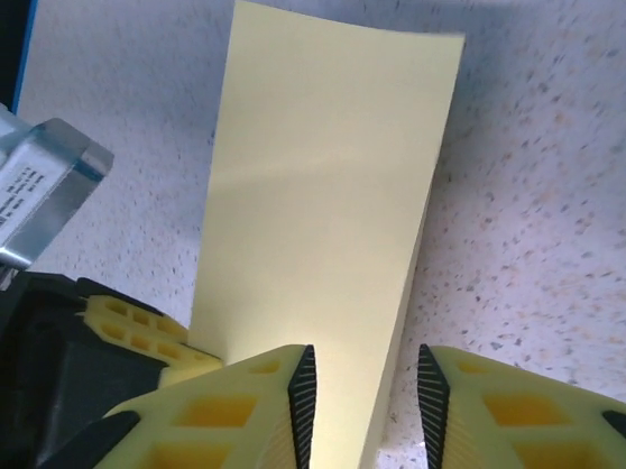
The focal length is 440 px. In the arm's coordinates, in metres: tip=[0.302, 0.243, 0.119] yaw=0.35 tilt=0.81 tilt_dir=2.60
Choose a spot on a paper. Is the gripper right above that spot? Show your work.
Paper: pixel (334, 109)
Going straight down, the gripper lands at: (514, 314)
Offset right in the image ≈ -0.046 m
Offset up in the image ≈ 0.082 m
Image right, in the arm's axes = (cos(yaw), sin(yaw)) = (cos(0.35), sin(0.35)) = (0.939, 0.343)
Image up, in the arm's axes = (-sin(yaw), cos(yaw)) = (-0.343, 0.939)
Move = offset right × image right + offset up × image up = -0.046 × (0.939, 0.343) + 0.082 × (-0.343, 0.939) = (-0.071, 0.061) m
Target = tip + move = (0.302, 0.243) + (-0.071, 0.061) = (0.231, 0.304) m
Distance to move = √((-0.071)² + 0.061²) = 0.094 m
Lined up (within 0.02 m)? 0.094 ≥ 0.02, so no
